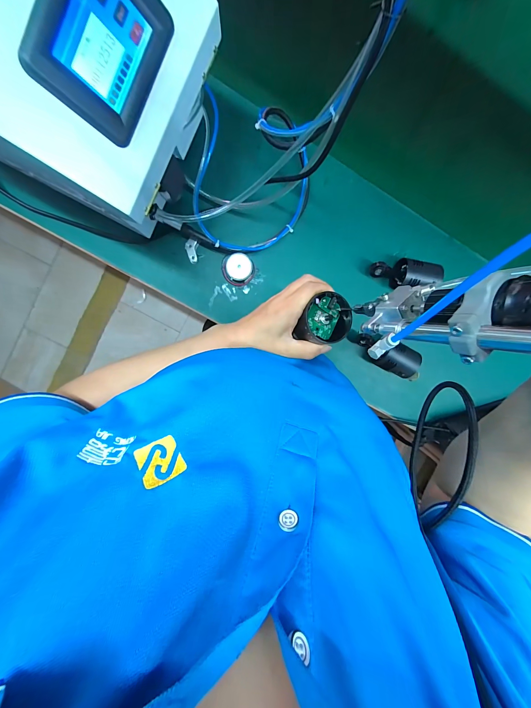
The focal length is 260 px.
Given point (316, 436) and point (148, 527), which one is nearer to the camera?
point (148, 527)

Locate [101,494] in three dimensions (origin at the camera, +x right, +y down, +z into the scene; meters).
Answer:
(-0.084, 0.072, 0.136)

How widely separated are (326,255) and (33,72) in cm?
41.1

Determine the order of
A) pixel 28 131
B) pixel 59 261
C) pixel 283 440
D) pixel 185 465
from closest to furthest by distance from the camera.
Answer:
pixel 185 465, pixel 283 440, pixel 28 131, pixel 59 261

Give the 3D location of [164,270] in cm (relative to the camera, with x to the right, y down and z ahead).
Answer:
(-17.7, -14.6, 46.3)

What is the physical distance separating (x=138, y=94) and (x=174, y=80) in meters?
0.04

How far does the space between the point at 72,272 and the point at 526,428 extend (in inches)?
56.64

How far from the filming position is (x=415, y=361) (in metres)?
0.47

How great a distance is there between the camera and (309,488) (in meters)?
0.15

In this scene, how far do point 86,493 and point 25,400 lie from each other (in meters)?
0.16

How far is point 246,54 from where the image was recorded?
1.265 ft

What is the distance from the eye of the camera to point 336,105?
0.27 m

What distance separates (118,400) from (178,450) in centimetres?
6.4

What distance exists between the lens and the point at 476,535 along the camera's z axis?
21.5cm

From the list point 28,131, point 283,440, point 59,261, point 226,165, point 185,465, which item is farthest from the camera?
point 59,261

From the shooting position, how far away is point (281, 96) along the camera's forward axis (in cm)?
42.7

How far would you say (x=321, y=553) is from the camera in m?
0.14

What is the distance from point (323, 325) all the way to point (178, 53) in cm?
29.5

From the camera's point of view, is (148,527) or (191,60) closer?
(148,527)

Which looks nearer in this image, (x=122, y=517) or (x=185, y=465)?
(x=122, y=517)

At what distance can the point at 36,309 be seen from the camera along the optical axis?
113.6 centimetres

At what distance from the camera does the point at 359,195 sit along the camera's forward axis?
0.46 meters

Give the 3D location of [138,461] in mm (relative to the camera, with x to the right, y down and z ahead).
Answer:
(-71, 60, 148)
